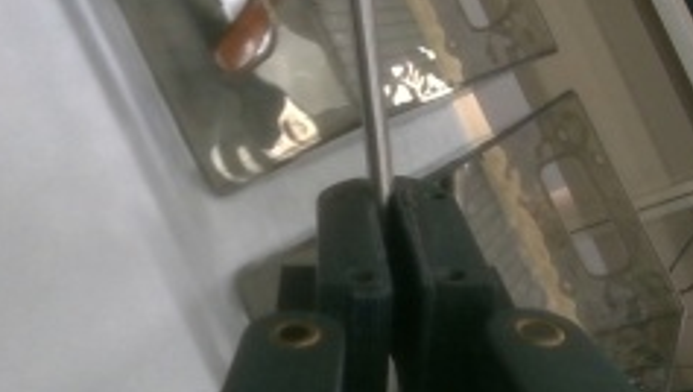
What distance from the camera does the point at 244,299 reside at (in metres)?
0.231

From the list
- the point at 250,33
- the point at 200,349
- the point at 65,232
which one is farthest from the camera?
the point at 250,33

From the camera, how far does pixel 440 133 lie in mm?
410

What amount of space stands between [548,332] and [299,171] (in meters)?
0.218

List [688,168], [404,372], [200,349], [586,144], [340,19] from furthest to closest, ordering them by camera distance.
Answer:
1. [688,168]
2. [586,144]
3. [340,19]
4. [200,349]
5. [404,372]

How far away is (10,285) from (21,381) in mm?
26

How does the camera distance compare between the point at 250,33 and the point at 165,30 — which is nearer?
the point at 165,30

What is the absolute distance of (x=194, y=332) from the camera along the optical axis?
0.696 feet

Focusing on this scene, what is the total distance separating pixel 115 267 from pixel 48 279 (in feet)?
0.073

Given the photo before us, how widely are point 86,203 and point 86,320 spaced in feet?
0.122

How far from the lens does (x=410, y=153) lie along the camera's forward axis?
0.371 m

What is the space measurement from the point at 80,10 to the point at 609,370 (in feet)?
0.705

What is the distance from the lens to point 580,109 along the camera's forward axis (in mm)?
397

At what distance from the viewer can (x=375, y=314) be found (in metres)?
0.076

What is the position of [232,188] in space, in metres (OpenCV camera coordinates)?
(-0.043, -0.003, 0.237)

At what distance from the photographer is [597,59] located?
4.999 ft

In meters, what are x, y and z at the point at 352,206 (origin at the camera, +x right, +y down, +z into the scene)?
(0.001, 0.002, 0.100)

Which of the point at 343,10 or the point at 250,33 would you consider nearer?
the point at 250,33

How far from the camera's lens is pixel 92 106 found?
21.1cm

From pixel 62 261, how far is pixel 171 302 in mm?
39

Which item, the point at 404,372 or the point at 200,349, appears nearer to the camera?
the point at 404,372

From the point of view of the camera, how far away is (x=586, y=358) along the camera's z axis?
6.7 cm

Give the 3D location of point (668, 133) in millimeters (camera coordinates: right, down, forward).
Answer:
(735, -145, 1476)
